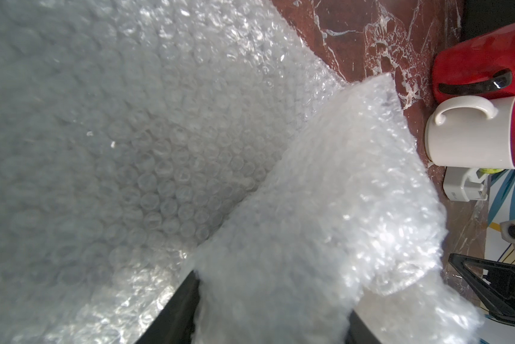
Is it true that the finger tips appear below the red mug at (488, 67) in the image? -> Yes.
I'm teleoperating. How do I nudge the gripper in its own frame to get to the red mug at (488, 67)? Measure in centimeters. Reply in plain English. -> The hand-frame displacement from the fingertips to the red mug at (488, 67) is 28.8 cm to the right, 7.5 cm up and 20.8 cm forward.
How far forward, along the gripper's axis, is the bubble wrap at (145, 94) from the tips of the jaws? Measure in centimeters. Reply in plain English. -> Along the tool axis, the bubble wrap at (145, 94) sits beyond the tool tip by 4.4 cm.
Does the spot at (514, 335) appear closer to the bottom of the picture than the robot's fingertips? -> Yes.
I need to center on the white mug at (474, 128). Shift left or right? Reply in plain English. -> In the photo, the white mug at (474, 128) is found to the right of the gripper.
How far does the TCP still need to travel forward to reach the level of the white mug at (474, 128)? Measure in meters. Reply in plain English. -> The white mug at (474, 128) lies ahead of the gripper tips, along the gripper axis, by 0.180 m.
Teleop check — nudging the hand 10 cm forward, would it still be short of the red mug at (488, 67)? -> yes
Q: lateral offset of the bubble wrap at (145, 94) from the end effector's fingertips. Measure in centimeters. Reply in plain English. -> In the left-right direction, the bubble wrap at (145, 94) is displaced from the claw by 5.6 cm to the left.
